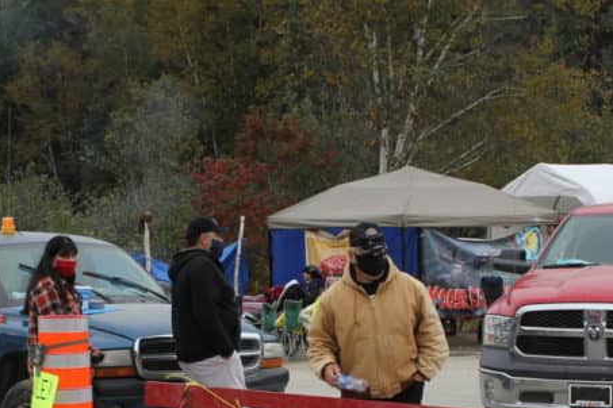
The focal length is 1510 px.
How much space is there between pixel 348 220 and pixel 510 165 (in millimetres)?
23235

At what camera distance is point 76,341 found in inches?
375

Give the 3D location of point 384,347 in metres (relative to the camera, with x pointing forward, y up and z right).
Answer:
(8.62, -0.82, 0.45)

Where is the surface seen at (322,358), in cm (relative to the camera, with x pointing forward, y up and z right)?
(867, -89, 9)

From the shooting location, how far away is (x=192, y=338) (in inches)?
396

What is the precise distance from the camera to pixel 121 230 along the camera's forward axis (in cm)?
3396

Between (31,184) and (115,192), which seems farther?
(115,192)

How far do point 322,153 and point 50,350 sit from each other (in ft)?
101

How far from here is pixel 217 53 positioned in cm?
7543

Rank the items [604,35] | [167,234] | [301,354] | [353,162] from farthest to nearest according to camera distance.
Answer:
[604,35]
[353,162]
[167,234]
[301,354]

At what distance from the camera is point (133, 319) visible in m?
11.2

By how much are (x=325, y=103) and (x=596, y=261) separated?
37.2 meters

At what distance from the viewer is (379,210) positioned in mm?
24203

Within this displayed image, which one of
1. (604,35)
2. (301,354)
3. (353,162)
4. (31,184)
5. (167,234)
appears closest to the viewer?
(301,354)

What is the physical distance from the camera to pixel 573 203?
91.8ft

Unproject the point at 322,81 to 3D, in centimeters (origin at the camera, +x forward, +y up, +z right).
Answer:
(4921, 393, 51)

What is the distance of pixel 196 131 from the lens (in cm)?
6950

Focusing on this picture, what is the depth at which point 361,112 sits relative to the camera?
45611 mm

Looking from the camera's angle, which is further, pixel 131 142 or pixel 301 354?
pixel 131 142

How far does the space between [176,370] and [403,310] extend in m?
2.79

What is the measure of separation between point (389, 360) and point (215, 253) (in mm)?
2158

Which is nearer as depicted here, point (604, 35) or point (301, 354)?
point (301, 354)

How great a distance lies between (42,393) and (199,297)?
122 cm
